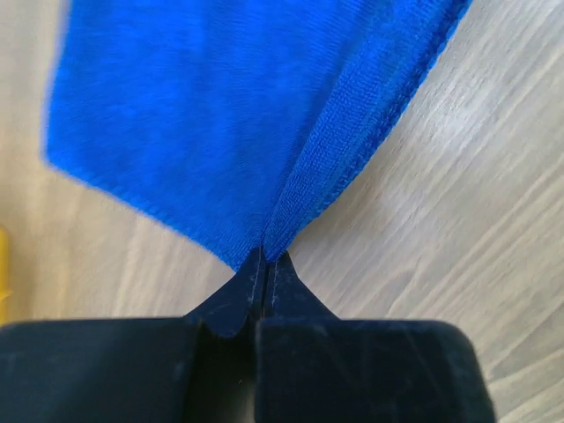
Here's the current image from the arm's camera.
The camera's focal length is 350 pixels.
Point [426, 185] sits 0.131 metres from the camera.
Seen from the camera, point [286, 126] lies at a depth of 0.128 metres.
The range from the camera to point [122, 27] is 0.123 metres.
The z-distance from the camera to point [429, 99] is 0.116 metres.
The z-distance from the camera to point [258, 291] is 0.095 metres.
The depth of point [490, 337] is 0.160 metres.
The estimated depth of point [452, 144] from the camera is 0.122 metres.
